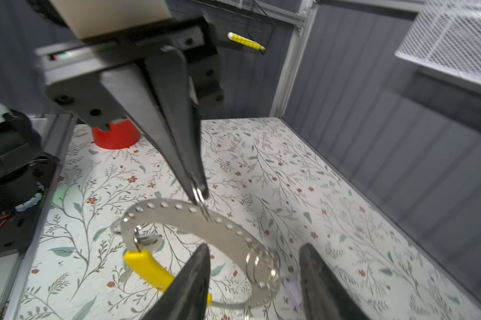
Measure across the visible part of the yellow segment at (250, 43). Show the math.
Real size: about 11.5 cm
Edges: (227, 34), (264, 49)
Apparent size = sqrt((264 - 227)^2 + (49 - 34)^2) = 40 px
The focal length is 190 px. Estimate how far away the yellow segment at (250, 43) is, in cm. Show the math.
Distance from the camera = focal length * real size / apparent size = 190 * 11.5 / 40 = 54.6 cm
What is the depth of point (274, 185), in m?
0.528
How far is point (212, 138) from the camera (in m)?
0.637
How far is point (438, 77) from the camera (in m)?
0.440
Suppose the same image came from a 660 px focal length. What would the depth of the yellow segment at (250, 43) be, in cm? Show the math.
Distance from the camera = focal length * real size / apparent size = 660 * 11.5 / 40 = 189.8 cm
